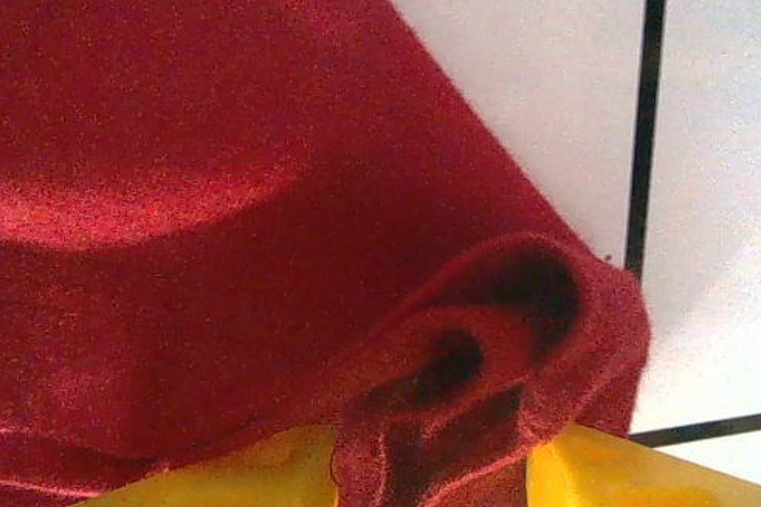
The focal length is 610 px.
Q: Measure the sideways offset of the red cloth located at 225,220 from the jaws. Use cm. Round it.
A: Left by 3 centimetres
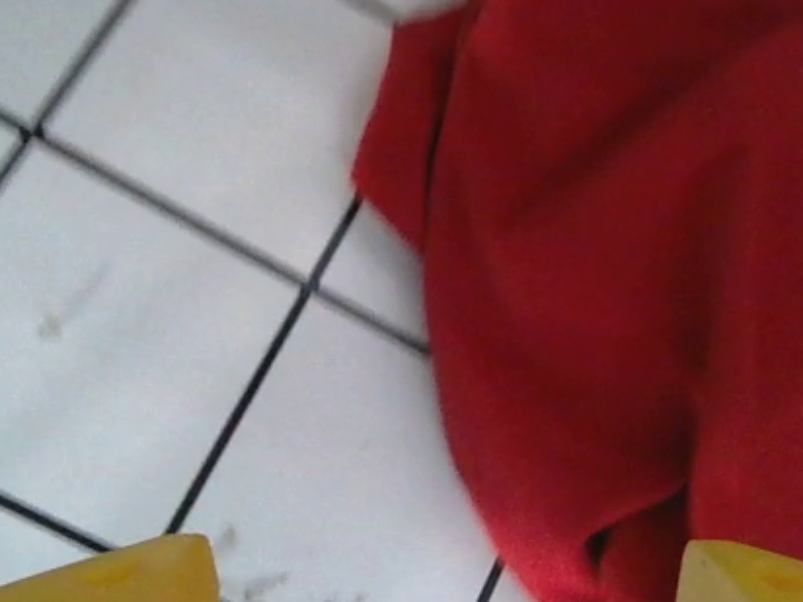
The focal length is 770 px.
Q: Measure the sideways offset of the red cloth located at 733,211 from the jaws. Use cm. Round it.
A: Right by 9 centimetres
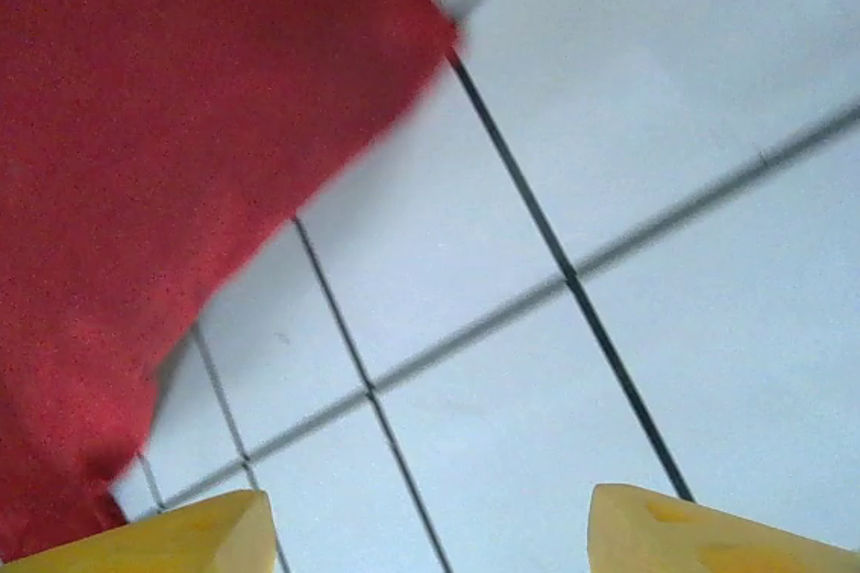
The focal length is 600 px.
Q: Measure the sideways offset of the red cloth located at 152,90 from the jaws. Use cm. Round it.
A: Left by 12 centimetres
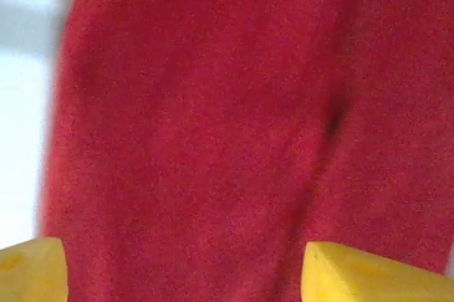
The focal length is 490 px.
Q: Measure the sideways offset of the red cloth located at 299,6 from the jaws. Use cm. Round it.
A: Right by 4 centimetres
